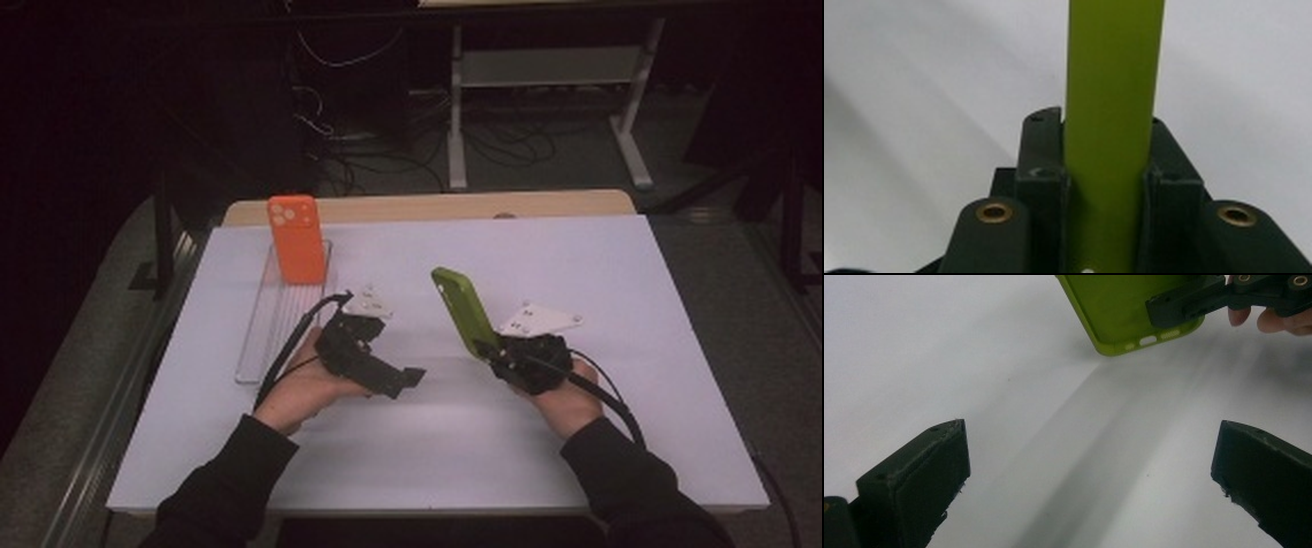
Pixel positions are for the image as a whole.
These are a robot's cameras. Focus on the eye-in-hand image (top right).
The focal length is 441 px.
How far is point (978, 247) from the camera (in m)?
0.062
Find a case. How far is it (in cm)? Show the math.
Position in the image: (1118, 20)
Opposite edges: (1066, 109), (1151, 112)
Apparent span = sqrt((1151 - 1066)^2 + (112 - 109)^2) = 85 px
Real span: about 1.4 cm
Depth = focal length * real span / apparent span = 441 * 1.4 / 85 = 7.3 cm
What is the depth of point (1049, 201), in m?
0.074
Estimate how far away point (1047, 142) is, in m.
0.086
